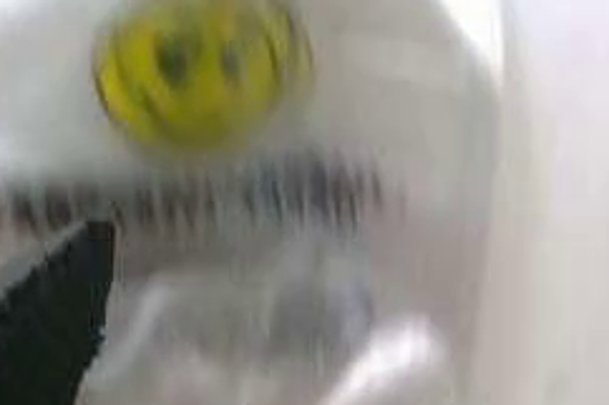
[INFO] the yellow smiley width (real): 97 millimetres.
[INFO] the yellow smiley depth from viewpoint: 417 millimetres.
